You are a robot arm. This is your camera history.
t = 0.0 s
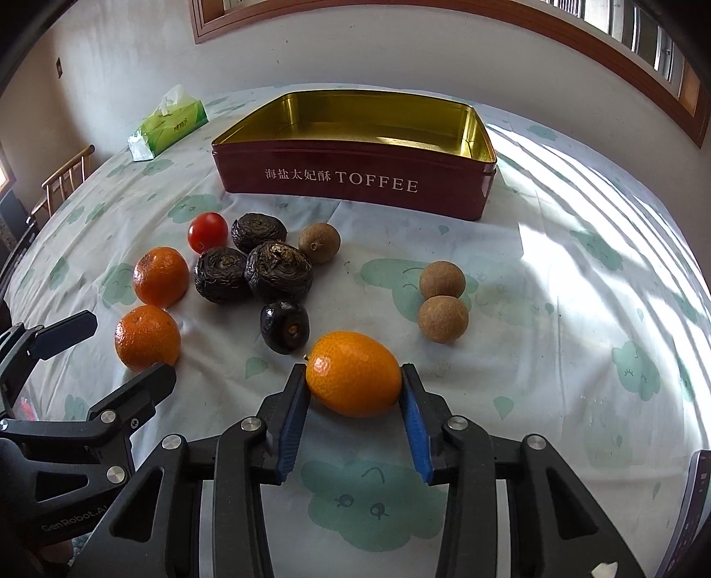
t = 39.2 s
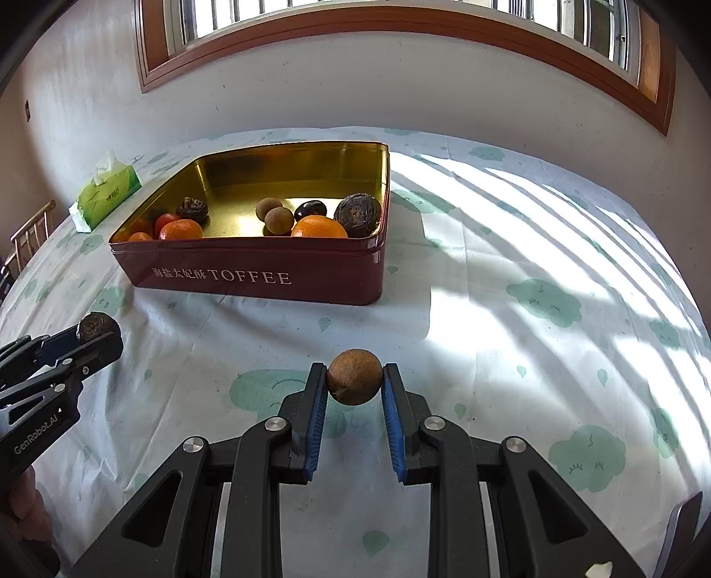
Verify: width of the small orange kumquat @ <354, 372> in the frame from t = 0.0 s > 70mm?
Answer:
no
